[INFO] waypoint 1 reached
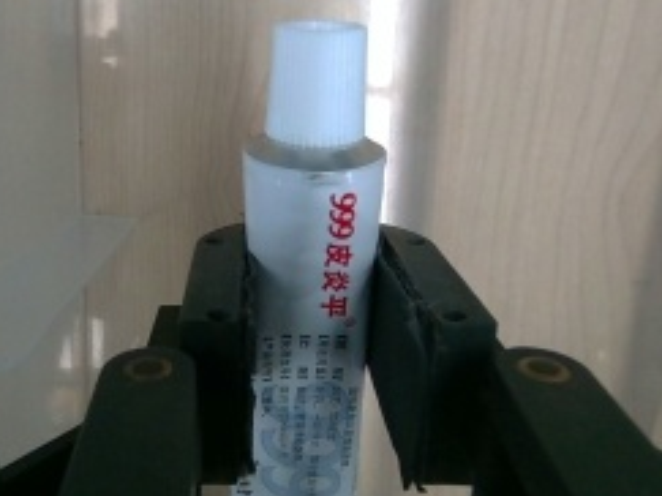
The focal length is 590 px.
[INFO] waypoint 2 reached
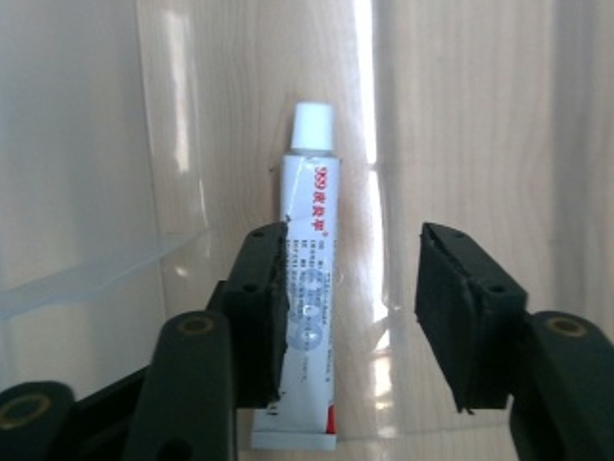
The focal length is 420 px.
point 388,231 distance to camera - 17.2 cm
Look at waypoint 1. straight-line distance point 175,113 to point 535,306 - 11.9 cm
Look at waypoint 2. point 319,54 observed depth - 16.4 cm
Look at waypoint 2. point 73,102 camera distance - 16.3 cm
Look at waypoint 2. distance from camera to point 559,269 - 17.7 cm
